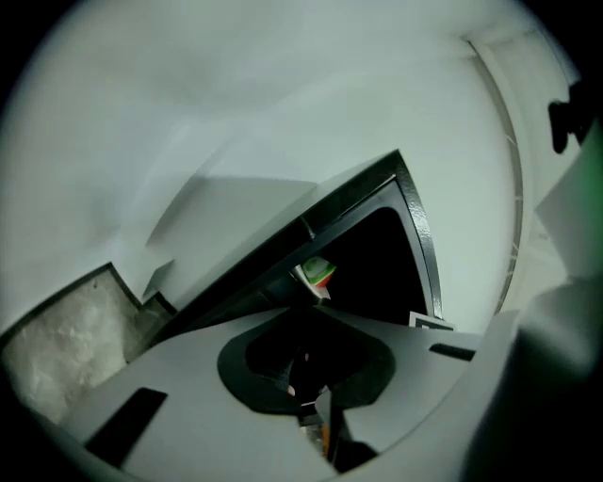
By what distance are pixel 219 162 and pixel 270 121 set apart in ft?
0.68

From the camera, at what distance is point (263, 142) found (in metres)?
0.38

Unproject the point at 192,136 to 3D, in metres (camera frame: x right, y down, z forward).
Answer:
(-0.313, -0.298, 0.299)

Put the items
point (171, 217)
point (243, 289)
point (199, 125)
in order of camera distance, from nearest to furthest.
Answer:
point (243, 289)
point (199, 125)
point (171, 217)

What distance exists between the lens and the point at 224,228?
0.46 metres

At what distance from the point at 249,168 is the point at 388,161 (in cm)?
41.8

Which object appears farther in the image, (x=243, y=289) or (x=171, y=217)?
(x=171, y=217)

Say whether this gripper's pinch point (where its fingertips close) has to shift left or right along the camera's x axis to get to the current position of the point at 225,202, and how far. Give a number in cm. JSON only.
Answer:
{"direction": "left", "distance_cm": 25.8}

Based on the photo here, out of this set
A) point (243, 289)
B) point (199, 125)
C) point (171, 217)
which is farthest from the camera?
point (171, 217)

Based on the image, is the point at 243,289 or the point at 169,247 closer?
the point at 243,289

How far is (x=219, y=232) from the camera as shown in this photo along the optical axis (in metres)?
0.47

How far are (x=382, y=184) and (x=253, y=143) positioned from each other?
429 mm

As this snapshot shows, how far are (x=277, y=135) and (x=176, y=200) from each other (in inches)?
15.25

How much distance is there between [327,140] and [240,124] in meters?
0.27

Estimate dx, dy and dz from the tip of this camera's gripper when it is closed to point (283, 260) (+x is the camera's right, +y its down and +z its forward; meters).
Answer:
(-0.023, -0.036, 0.008)

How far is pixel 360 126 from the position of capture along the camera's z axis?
0.38 m

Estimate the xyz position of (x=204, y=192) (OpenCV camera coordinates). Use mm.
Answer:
(-324, -160, 417)

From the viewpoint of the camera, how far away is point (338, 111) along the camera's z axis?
359 mm

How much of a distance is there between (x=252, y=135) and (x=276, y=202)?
0.23 metres

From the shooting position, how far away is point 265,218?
0.46m

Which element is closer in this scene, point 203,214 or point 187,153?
point 187,153

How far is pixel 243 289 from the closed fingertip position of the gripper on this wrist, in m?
0.07

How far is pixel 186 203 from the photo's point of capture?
41.7 centimetres

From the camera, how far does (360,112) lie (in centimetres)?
36.0

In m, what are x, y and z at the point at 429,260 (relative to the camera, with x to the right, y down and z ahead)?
(0.153, 0.025, 0.134)

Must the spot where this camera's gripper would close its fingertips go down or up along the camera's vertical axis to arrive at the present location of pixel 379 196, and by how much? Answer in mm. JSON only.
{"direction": "up", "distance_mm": 90}

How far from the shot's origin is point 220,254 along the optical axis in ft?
1.61
